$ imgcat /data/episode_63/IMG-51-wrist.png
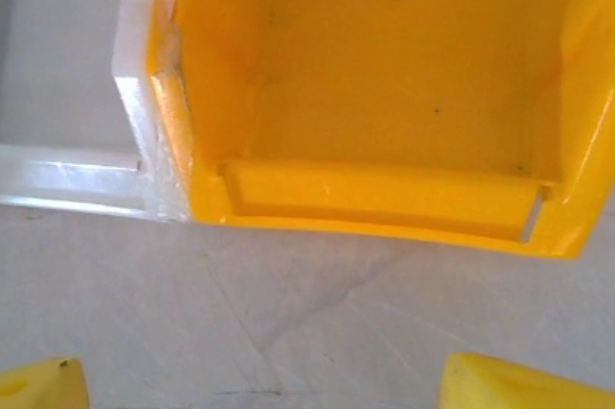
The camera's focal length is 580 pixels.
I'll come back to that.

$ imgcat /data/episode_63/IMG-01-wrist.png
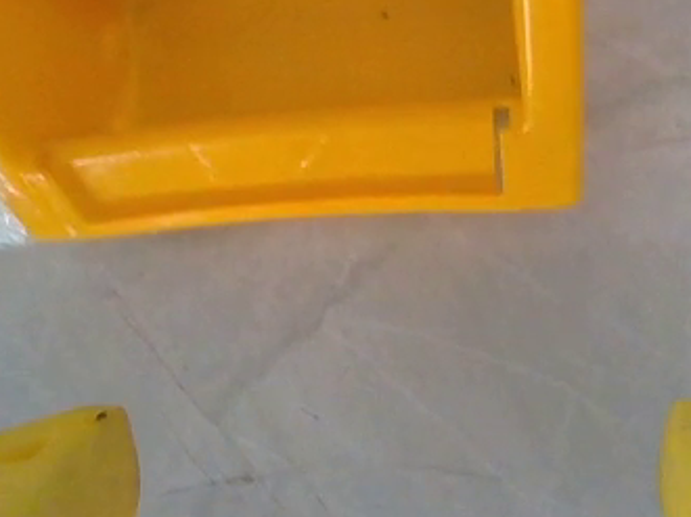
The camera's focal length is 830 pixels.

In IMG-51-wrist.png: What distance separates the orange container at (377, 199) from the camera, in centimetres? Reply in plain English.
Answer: Around 18 cm.
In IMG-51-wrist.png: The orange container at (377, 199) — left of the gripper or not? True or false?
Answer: False
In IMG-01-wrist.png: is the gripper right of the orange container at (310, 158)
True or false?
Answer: True
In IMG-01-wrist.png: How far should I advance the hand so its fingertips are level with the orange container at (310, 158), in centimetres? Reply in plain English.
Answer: About 8 cm, forward only.
